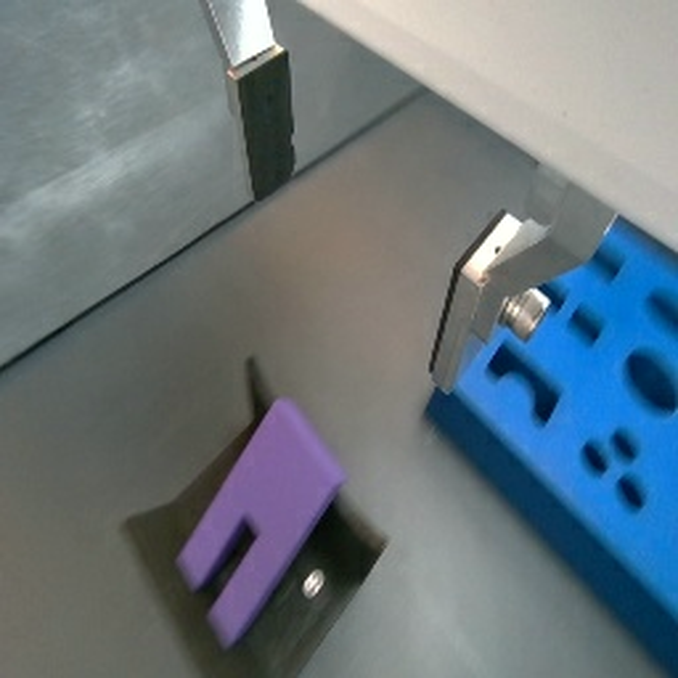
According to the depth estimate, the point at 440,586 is 11 inches from the camera.
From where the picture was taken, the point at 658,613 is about 10 inches away.
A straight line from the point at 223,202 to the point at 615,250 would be 15 inches long.
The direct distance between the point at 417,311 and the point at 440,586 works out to 7 inches.
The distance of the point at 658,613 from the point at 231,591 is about 10 inches.
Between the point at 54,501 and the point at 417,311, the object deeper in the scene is the point at 417,311.
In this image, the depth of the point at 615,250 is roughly 15 inches.
